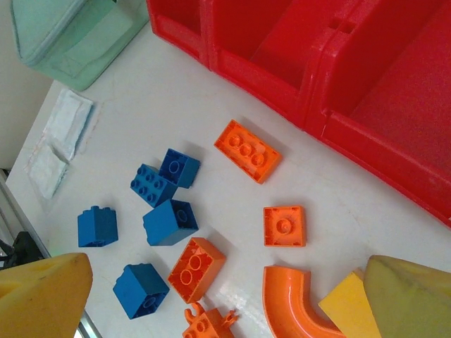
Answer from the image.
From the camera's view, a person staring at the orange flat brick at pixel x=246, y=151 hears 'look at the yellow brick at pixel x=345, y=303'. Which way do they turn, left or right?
Right
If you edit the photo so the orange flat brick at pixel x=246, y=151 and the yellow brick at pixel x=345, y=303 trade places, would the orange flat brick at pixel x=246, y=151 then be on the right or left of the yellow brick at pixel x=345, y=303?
Right
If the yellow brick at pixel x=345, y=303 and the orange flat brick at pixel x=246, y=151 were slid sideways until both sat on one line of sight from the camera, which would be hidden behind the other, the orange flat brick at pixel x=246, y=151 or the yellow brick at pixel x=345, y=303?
The orange flat brick
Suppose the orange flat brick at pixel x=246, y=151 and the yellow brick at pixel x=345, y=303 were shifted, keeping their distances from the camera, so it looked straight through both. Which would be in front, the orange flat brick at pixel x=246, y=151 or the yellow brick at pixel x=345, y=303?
The yellow brick
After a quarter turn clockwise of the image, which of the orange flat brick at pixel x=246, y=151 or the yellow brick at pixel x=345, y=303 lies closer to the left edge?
The yellow brick
